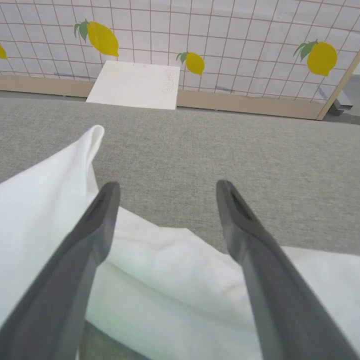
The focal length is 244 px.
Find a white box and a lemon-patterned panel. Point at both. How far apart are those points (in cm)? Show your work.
White box: pixel (134, 85), depth: about 64.1 cm
Lemon-patterned panel: pixel (189, 30), depth: about 61.8 cm
Difference across the image: about 19.5 cm
Depth difference = 64.1 - 61.8 = 2.3 cm
Straight-line distance = sqrt(difference across the image^2 + depth difference^2) = sqrt(19.5^2 + 2.3^2) = 19.6 cm
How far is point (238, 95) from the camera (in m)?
0.749
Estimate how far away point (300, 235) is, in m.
0.157
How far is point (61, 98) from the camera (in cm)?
81.9
